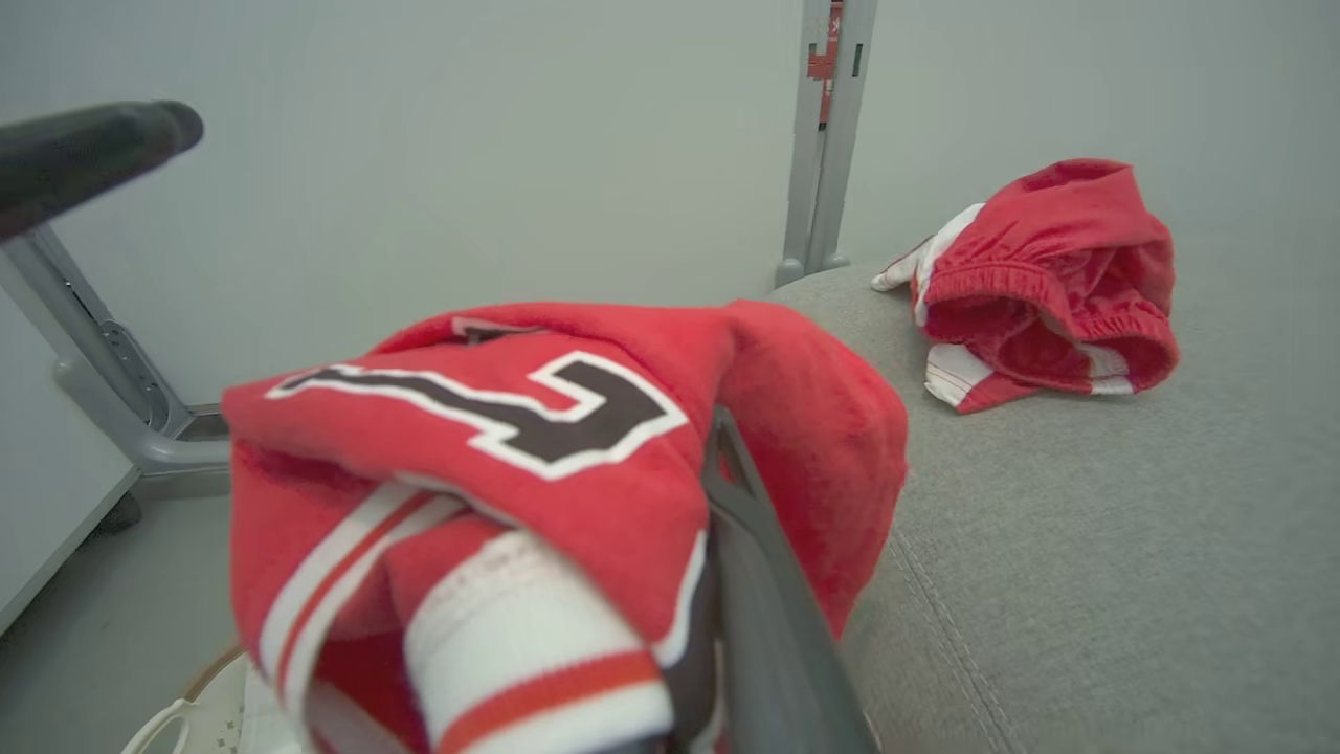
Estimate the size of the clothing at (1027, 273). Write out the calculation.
True span: about 12.2 cm
Edges: (989, 200), (1092, 393)
Span in the image = sqrt((1092 - 989)^2 + (393 - 200)^2) = 219 px
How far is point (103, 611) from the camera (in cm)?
57.5
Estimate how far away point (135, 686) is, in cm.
50.6
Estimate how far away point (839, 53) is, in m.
0.58
